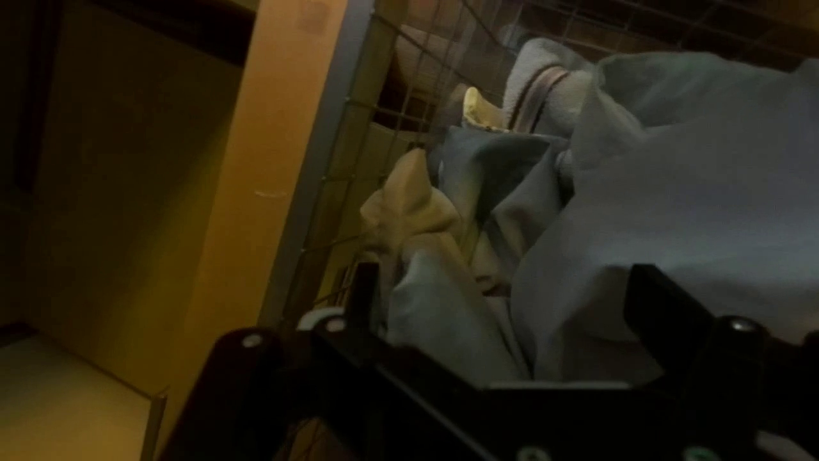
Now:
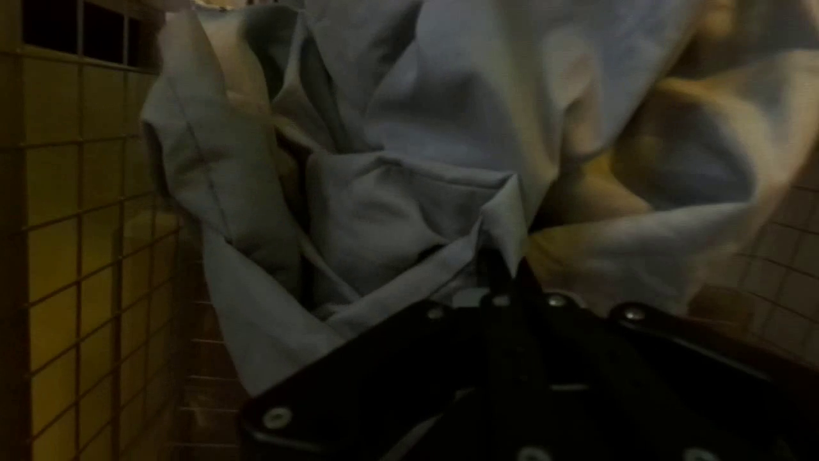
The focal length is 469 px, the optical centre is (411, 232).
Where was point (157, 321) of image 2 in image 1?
hidden
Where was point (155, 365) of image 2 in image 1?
hidden
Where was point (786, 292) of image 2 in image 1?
out of view
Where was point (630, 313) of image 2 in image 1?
on the gripper
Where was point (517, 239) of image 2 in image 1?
moved
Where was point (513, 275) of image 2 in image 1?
on the gripper
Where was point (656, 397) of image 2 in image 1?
on the gripper
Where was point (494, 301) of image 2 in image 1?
on the gripper
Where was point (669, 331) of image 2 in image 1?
on the gripper
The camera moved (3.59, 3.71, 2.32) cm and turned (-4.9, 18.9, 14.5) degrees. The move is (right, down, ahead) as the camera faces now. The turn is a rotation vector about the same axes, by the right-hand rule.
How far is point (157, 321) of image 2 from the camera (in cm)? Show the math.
Same point in image 1: hidden, so can't triangulate
Estimated depth ≈ 29.8 cm
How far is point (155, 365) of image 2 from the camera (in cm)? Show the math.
Same point in image 1: hidden, so can't triangulate
Estimated depth ≈ 30.8 cm
